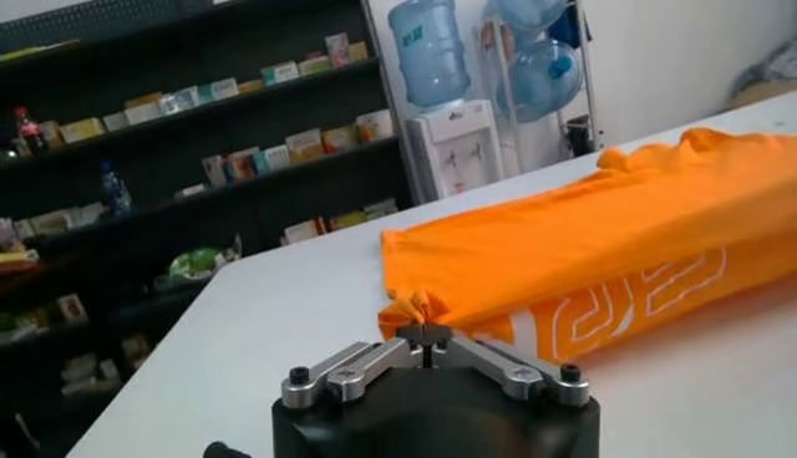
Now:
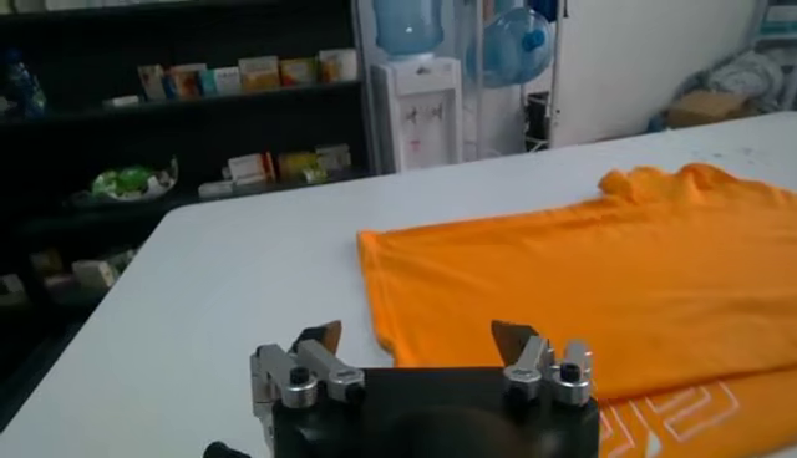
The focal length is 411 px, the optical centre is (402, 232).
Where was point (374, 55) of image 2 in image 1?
[407, 111]
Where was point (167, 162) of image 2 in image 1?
[232, 240]
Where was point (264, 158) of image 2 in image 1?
[317, 223]
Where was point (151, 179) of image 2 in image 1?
[218, 257]
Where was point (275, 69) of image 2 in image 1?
[319, 140]
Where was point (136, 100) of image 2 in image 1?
[202, 188]
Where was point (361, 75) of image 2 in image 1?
[397, 131]
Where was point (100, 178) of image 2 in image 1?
[175, 262]
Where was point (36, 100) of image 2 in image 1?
[123, 201]
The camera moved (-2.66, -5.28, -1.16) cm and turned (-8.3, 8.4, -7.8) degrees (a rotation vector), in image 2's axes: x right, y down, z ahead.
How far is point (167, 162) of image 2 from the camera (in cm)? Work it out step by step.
In image 1: (232, 240)
Lens distortion: small
Without the rotation = (232, 240) rotated by (8.3, -8.4, 7.8) degrees = (158, 149)
Disparity in y = 149 - 162 = -13 px
Pixels from centre = 149 - 232 = -83 px
Depth = (focal length · move down - pixels from centre · move ahead) / disparity = (411 · (-5.28) - (-83) · (-1.16)) / (-13) = (-2170.08 - 96.28) / (-13) = -2266.36 / (-13) = 174.3 cm
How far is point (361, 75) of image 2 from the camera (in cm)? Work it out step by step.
In image 1: (397, 131)
Lens distortion: small
Without the rotation = (397, 131) rotated by (8.3, -8.4, 7.8) degrees = (353, 60)
Disparity in y = 60 - 75 = -15 px
Pixels from centre = 60 - 232 = -172 px
Depth = (focal length · move down - pixels from centre · move ahead) / disparity = (411 · (-5.28) - (-172) · (-1.16)) / (-15) = (-2170.08 - 199.52) / (-15) = -2369.6 / (-15) = 158.0 cm
